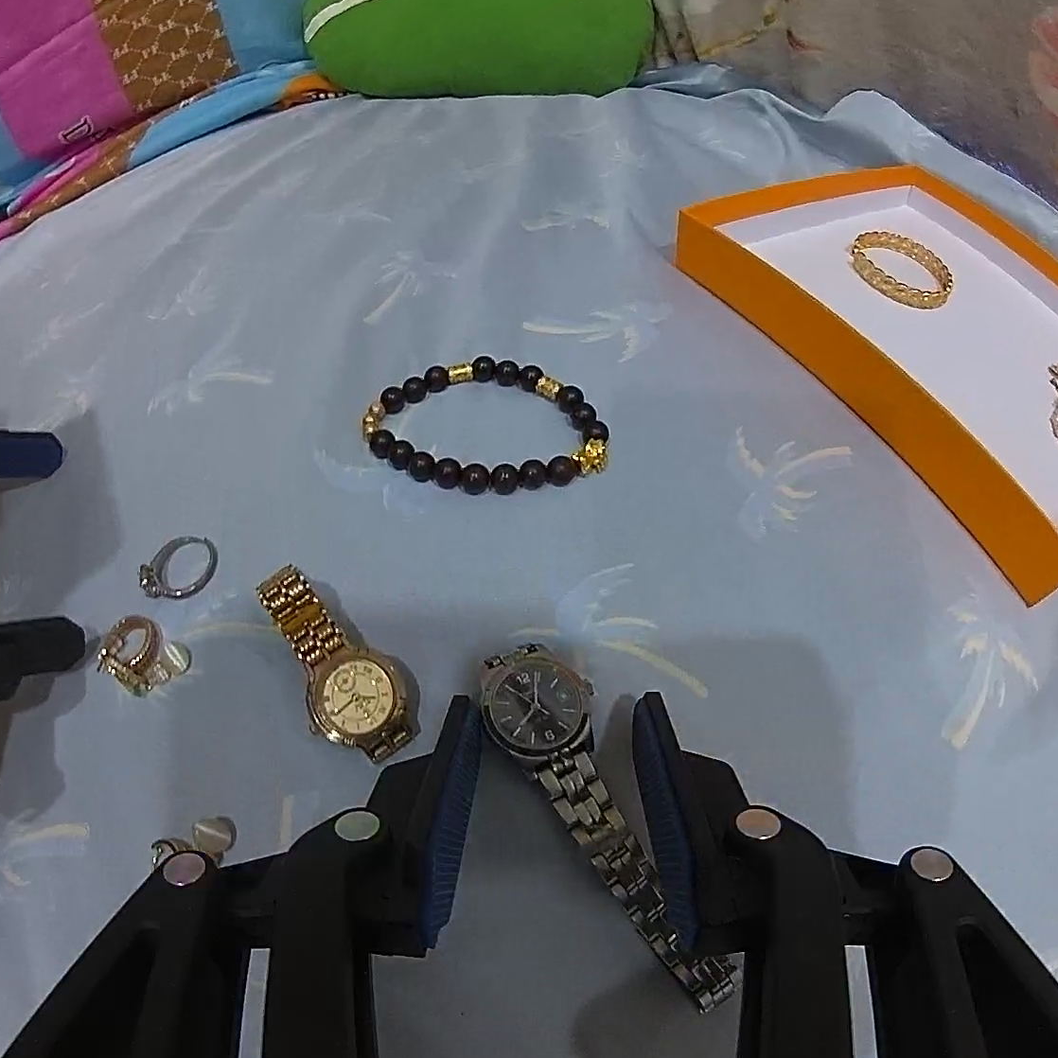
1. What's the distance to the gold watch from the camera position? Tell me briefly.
Its depth is about 12.1 centimetres.
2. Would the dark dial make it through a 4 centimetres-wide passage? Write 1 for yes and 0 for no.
1
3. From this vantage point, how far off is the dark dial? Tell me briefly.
12.1 centimetres.
